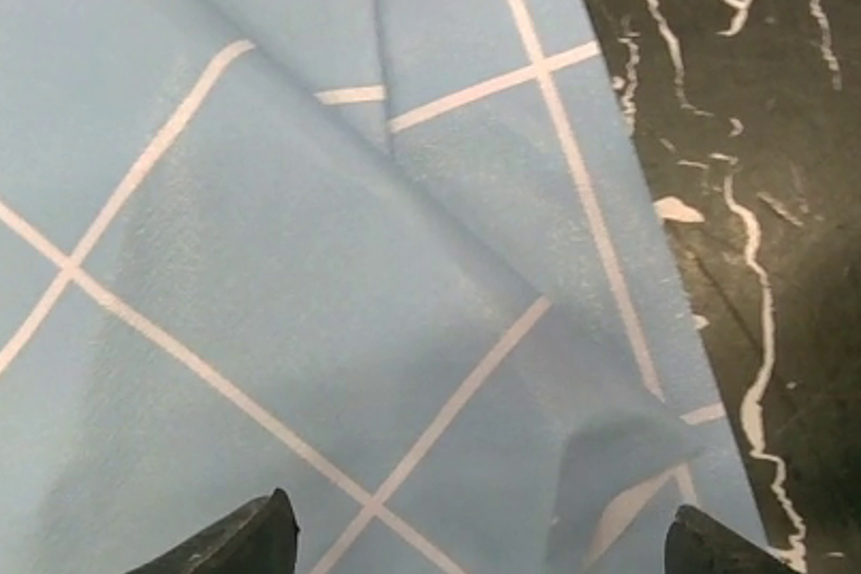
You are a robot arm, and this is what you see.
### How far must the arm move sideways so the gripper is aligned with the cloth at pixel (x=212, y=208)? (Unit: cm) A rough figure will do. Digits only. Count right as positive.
-6

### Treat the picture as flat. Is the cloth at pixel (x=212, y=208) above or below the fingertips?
above

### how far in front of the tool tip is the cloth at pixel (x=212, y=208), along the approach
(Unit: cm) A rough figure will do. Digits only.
7

